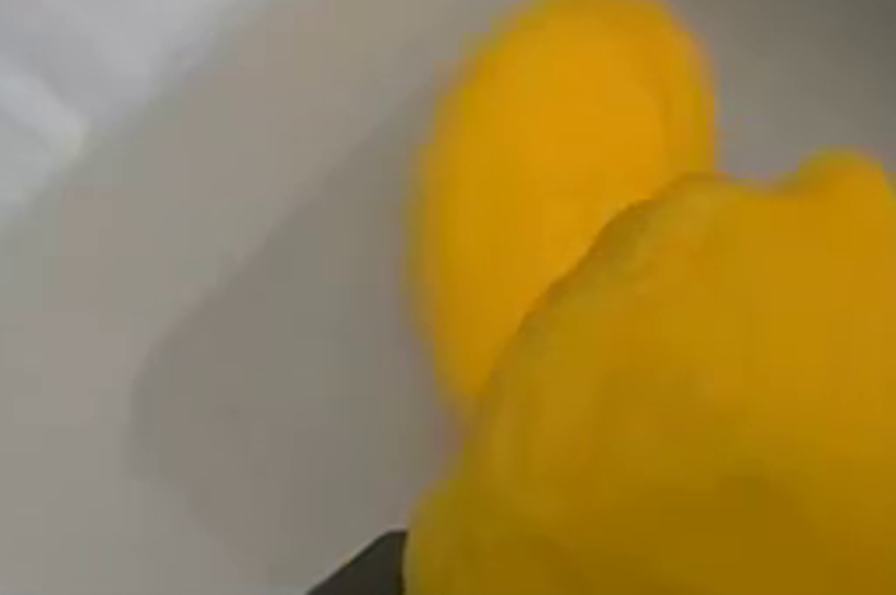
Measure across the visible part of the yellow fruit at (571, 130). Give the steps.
True span ~ 5.1 cm
Edges: (413, 284), (677, 28)
Span in the image = sqrt((677 - 413)**2 + (284 - 28)**2) = 368 px
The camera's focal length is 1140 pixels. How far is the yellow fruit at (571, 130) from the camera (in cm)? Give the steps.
Depth = focal length * true span / span in the image = 1140 * 5.1 / 368 = 15.8 cm
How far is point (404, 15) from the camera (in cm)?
19.8
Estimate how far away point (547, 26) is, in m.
0.15
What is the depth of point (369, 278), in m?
0.20
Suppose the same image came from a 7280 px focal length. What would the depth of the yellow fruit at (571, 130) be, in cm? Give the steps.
Depth = focal length * true span / span in the image = 7280 * 5.1 / 368 = 100.9 cm
